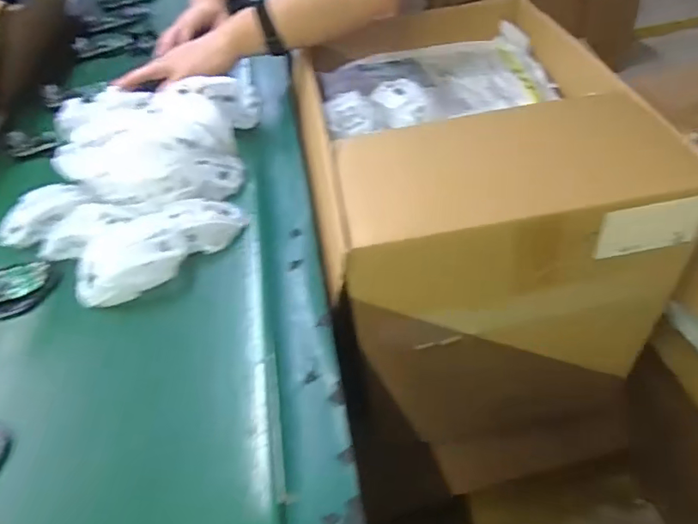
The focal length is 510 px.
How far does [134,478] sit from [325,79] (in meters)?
0.641

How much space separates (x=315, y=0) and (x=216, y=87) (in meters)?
0.180

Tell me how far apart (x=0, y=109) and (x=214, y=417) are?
0.656m

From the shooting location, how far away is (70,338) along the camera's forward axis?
54.1 cm

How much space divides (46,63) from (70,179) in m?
0.481

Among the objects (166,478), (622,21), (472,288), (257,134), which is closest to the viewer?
(472,288)

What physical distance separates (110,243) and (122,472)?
0.808ft

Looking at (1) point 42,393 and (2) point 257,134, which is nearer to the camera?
(1) point 42,393

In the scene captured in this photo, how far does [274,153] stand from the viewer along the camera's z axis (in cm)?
65.7

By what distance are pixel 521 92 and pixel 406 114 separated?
0.209 m

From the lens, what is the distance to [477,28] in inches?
34.45

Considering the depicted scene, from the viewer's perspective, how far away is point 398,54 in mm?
859

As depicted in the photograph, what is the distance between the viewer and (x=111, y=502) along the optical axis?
1.757ft

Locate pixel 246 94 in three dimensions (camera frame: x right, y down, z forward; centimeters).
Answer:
(-14.2, -23.4, 71.1)

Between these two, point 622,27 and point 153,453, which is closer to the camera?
point 153,453

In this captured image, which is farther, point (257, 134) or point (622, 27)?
point (622, 27)

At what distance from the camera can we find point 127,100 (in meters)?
0.699

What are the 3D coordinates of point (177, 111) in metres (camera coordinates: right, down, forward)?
(-0.218, -0.192, 0.653)

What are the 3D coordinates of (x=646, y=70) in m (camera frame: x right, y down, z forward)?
(1.291, -0.827, 2.145)

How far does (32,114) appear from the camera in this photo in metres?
0.882

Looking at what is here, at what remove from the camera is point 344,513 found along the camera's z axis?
33.3cm

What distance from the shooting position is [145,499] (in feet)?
1.782

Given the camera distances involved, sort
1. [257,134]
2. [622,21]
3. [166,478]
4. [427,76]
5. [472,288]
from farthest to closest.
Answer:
[622,21]
[427,76]
[257,134]
[166,478]
[472,288]
